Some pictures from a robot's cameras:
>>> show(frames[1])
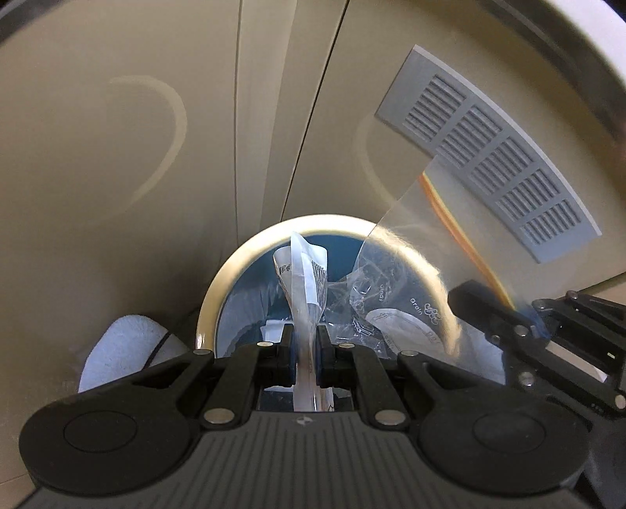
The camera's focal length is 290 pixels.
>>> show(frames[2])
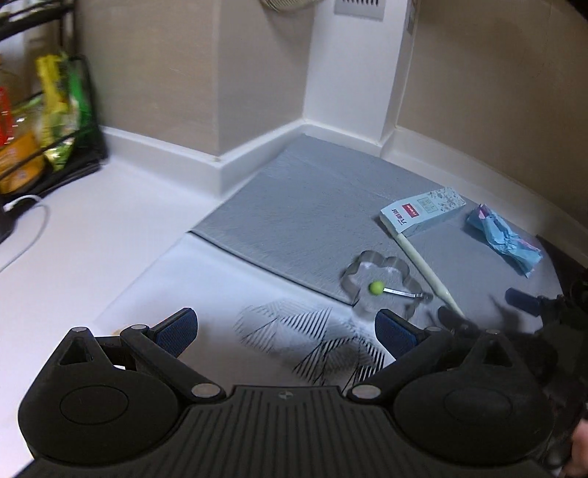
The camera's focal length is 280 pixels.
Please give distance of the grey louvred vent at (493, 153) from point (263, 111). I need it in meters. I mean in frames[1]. Approx. 0.232 m.
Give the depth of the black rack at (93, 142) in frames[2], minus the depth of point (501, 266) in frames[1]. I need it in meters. 0.114 m.
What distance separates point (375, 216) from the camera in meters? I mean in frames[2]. Approx. 0.337 m.
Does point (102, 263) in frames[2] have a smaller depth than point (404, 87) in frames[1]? Nope.
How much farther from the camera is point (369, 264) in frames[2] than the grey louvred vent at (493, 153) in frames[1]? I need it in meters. 0.091 m.
